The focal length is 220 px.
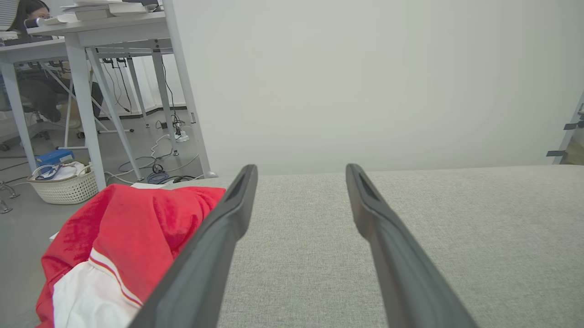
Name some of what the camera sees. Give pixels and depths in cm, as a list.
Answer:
- garment (132,236): 23.0 cm

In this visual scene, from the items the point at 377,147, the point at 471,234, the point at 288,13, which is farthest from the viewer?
the point at 377,147

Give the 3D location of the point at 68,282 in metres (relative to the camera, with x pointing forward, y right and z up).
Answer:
(0.233, -0.249, -0.141)

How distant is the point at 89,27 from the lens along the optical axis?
70.7 centimetres

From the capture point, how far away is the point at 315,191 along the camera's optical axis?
0.415 meters

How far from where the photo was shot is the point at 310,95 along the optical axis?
2.132 ft

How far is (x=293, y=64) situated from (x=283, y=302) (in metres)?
0.561

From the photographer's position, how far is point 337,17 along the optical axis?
0.558m

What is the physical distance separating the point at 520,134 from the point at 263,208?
0.834 m

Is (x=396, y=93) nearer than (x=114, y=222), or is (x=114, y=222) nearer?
(x=114, y=222)

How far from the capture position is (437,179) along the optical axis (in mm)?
442

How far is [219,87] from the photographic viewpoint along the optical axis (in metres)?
0.654

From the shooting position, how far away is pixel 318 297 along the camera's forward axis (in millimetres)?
234

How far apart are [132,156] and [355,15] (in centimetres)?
131.7

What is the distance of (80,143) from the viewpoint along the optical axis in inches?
75.92

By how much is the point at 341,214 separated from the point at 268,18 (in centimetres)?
51.9

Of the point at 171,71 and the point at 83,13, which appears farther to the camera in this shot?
the point at 171,71

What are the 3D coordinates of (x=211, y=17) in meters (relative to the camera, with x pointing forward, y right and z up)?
(0.575, -0.209, 0.367)
